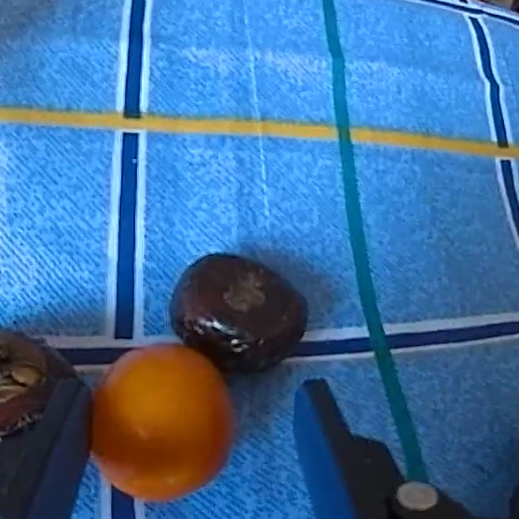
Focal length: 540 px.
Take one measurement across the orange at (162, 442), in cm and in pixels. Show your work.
Actual size ≈ 3.5 cm
Edge pixels: (162, 344), (162, 500)
Apparent size = 500 − 344 = 156 px
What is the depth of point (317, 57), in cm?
19.8
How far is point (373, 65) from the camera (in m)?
0.20
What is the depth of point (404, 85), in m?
0.20
